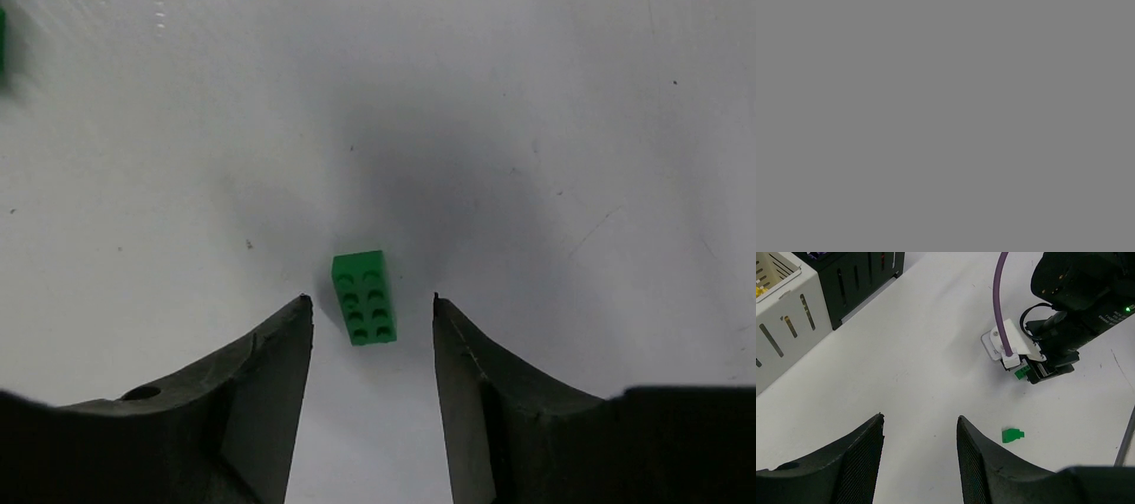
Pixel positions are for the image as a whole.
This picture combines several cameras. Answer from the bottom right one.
1. lateral offset of the black container at (859, 264) from the gripper fingers, in centimetres? Count right as positive.
-10.2
2. Relative to my fingertips, how far to the side is the white container at (780, 323), in centimetres? Use signs: + is right.
-18.6
3. Is the black container at (859, 264) still farther away than 67 centimeters along the line the tool tip is pointing? Yes or no?
No.
